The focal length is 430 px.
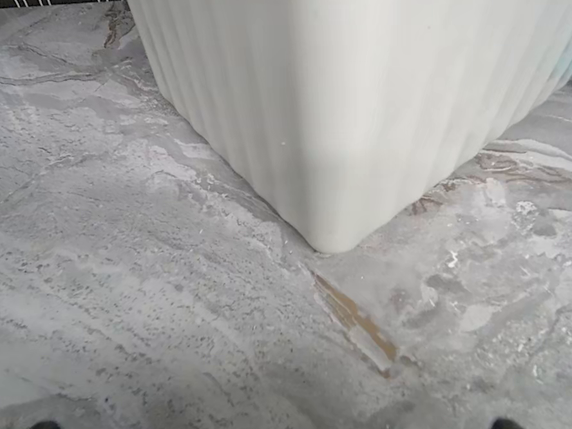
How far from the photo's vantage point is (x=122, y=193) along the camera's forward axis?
23.0cm

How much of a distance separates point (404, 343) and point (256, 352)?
0.191 ft

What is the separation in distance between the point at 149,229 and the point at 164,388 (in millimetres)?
77

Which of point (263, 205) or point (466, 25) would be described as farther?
point (263, 205)

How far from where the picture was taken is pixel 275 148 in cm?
16.6

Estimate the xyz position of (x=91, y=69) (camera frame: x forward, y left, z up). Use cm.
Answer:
(30.8, 14.2, 9.8)

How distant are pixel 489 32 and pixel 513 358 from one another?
11.1 cm

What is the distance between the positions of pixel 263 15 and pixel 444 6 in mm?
51

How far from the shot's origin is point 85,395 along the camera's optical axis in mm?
164

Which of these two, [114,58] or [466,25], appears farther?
[114,58]

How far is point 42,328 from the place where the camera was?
0.182m

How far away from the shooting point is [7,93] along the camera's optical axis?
0.295m

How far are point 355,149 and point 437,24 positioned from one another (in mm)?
42

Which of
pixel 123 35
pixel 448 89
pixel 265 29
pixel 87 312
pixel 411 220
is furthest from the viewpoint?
pixel 123 35

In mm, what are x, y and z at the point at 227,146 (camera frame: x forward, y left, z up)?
(210, 29, 31)

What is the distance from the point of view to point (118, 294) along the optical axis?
19.0cm

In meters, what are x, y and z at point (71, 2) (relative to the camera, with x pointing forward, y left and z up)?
(0.405, 0.206, 0.190)

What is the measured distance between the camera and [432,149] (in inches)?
7.03

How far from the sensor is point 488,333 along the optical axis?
17.1cm

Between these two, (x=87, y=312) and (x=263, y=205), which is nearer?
(x=87, y=312)

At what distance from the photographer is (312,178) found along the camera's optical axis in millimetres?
156

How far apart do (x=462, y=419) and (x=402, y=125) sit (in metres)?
0.098

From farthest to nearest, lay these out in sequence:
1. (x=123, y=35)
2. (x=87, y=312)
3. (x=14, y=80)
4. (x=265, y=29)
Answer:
(x=123, y=35), (x=14, y=80), (x=87, y=312), (x=265, y=29)
